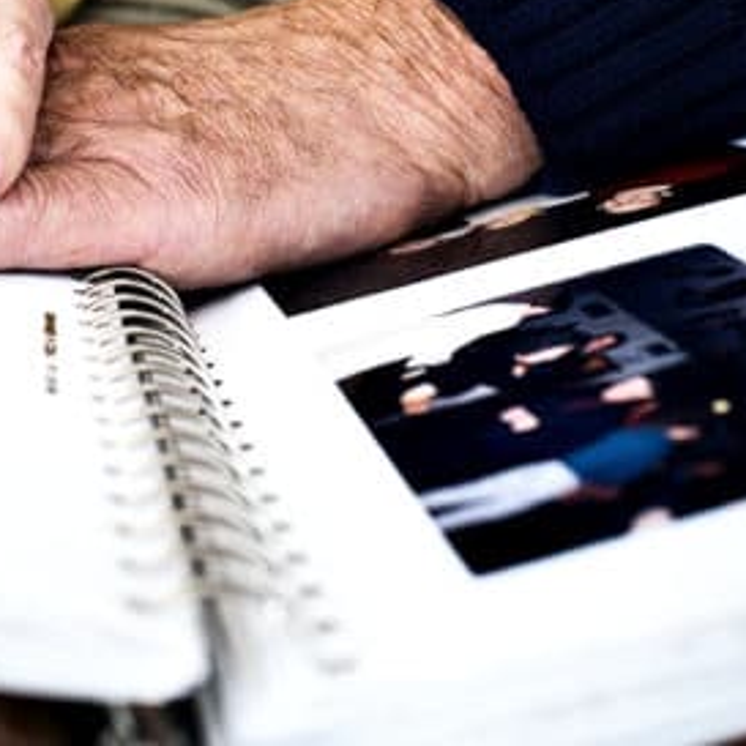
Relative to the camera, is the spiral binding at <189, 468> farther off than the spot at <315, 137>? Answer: No
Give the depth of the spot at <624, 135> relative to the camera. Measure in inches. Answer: 23.5in
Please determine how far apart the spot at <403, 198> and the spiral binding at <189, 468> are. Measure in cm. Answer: 16.2cm
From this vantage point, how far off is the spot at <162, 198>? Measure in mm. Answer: 556mm
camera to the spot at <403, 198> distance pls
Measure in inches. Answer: 23.2in
